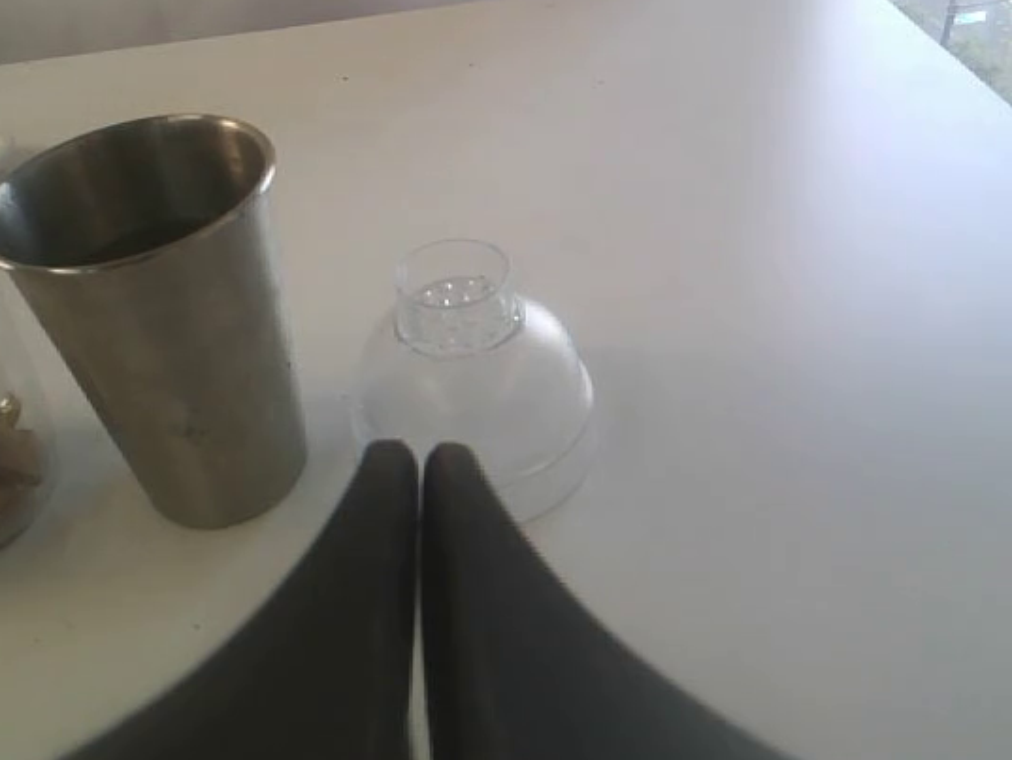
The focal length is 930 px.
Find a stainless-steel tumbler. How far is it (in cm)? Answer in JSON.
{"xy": [130, 234], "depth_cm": 32.0}
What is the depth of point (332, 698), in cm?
6.5
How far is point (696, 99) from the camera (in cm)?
55.0
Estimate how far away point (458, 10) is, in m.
0.723
